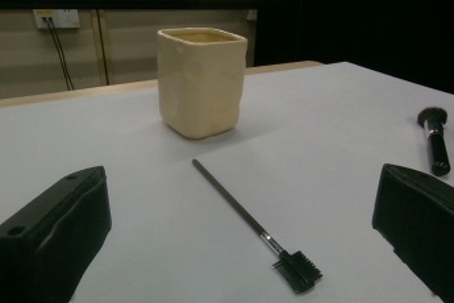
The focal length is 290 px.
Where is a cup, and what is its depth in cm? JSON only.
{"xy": [200, 52], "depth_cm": 27.4}
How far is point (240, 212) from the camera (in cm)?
23.8
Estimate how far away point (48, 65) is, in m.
1.271
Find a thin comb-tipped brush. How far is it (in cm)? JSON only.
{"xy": [299, 272], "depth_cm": 19.0}
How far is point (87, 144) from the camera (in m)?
0.313
